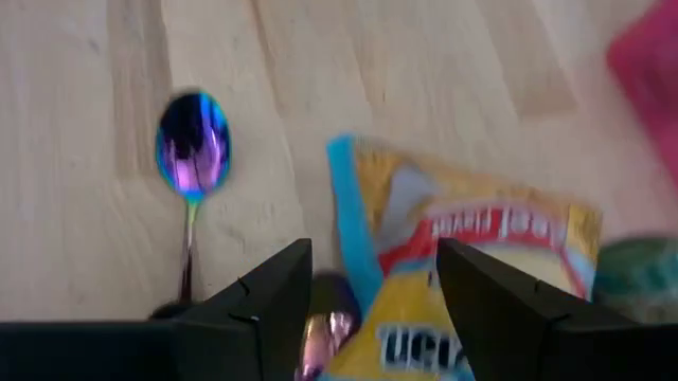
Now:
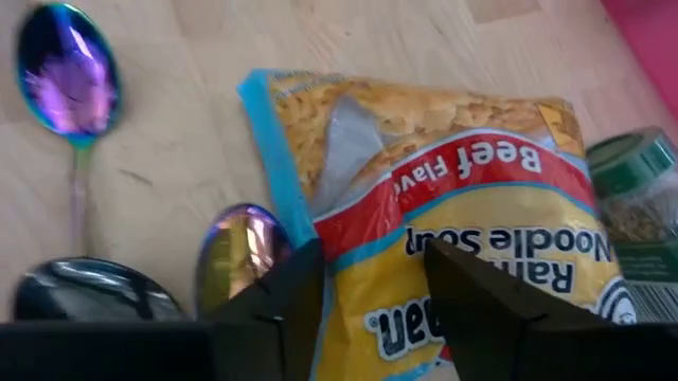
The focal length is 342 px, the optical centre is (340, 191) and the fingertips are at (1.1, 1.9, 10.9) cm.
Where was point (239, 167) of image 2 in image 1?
[314, 230]
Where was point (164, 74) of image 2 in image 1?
[262, 144]
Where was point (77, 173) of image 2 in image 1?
[188, 224]
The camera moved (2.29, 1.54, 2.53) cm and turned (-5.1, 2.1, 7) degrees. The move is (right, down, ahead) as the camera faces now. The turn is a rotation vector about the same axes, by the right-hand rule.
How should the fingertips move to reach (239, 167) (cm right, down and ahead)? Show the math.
Match in image 1: (314, 230)
Lens distortion: small
Corrected for the turn = (314, 230) rotated by (5.1, -2.1, -7) degrees = (305, 203)
Shift in x = 305 - 239 = 66 px
Pixels from centre = 305 - 340 = -35 px
Depth = (focal length × move right - pixels from centre × move ahead) / shift = (342 × 2.29 - (-35) × 2.53) / 66 = (783.18 - (-88.55)) / 66 = 871.73 / 66 = 13.2 cm
Right of the camera = (x - centre x) × depth / focal length = (239 - 340) × 13.2 / 342 = -3.9 cm
Down from the camera = (y - centre y) × depth / focal length = (167 - 191) × 13.2 / 342 = -0.9 cm
From the fingertips = (right, down, depth) - fingertips = (-3.9, -0.9, 13.2) - (1.1, 1.9, 10.9) = (-5.0, -2.8, 2.3) cm
If I closed now, would that point be between the fingertips? no
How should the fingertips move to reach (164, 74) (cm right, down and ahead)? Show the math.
Match in image 1: (262, 144)
Lens distortion: small
Corrected for the turn = (262, 144) rotated by (5.1, -2.1, -7) degrees = (240, 123)
Shift in x = 240 - 164 = 76 px
Pixels from centre = 240 - 340 = -100 px
Depth = (focal length × move right - pixels from centre × move ahead) / shift = (342 × 2.29 - (-100) × 2.53) / 76 = (783.18 - (-253)) / 76 = 1036.18 / 76 = 13.6 cm
Right of the camera = (x - centre x) × depth / focal length = (164 - 340) × 13.6 / 342 = -7.0 cm
Down from the camera = (y - centre y) × depth / focal length = (74 - 191) × 13.6 / 342 = -4.7 cm
From the fingertips = (right, down, depth) - fingertips = (-7.0, -4.7, 13.6) - (1.1, 1.9, 10.9) = (-8.1, -6.6, 2.7) cm
If I closed now, would that point be between the fingertips? no
